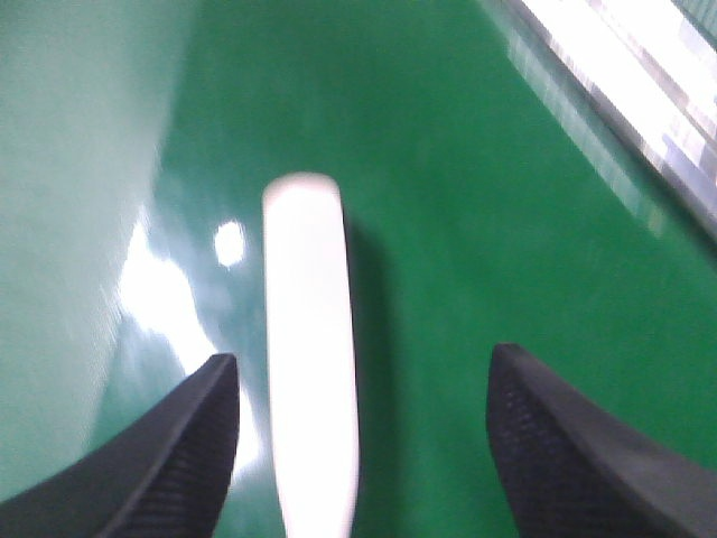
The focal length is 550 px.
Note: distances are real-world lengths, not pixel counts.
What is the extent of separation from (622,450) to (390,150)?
265mm

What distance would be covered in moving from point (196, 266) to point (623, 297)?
235 mm

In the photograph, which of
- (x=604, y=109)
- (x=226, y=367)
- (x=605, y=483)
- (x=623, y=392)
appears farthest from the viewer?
(x=604, y=109)

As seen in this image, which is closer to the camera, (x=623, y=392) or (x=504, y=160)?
(x=623, y=392)

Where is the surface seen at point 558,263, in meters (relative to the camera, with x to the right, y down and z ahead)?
(0.109, 0.007, 0.305)

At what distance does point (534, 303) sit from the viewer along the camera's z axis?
29.9cm

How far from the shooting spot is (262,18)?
36.3 centimetres

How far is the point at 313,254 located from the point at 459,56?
0.174 m

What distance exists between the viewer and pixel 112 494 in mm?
69

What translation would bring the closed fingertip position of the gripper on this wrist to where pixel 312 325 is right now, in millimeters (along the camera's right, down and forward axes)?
(-21, 3, 127)

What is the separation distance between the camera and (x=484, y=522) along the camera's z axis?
0.886ft

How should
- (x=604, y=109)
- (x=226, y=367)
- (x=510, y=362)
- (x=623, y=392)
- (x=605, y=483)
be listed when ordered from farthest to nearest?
(x=604, y=109), (x=623, y=392), (x=226, y=367), (x=510, y=362), (x=605, y=483)

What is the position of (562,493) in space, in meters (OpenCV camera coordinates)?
(0.032, 0.038, 0.087)

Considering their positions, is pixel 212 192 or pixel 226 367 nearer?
pixel 226 367

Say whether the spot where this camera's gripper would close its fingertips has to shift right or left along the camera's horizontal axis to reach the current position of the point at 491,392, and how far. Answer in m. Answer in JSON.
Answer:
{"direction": "right", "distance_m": 0.030}

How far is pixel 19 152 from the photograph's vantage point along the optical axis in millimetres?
347

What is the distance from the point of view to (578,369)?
288mm

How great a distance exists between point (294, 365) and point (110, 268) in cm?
14.4

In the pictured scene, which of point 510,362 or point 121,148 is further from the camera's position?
point 121,148

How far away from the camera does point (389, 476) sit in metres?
0.278

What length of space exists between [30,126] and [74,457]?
205 mm

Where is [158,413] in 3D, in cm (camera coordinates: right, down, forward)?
(-3.4, 2.7, 9.4)

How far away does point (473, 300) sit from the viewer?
301 mm

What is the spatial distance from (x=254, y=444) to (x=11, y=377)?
5.57 inches

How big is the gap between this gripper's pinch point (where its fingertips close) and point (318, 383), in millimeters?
122

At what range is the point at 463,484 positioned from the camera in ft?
0.904

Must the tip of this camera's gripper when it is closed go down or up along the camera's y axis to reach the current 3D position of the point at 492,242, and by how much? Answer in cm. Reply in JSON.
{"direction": "up", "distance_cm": 3.4}
